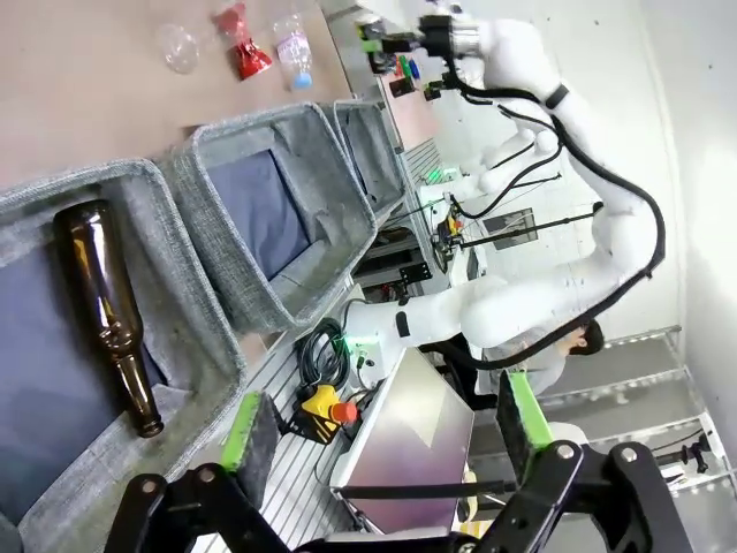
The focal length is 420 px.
estimated depth of point x=118, y=59: 0.34 meters
camera-to-point x=698, y=351 distance: 2.93 meters
point x=699, y=81 distance from lens: 1.78 meters
point x=124, y=157–point x=698, y=351 distance: 4.23 meters
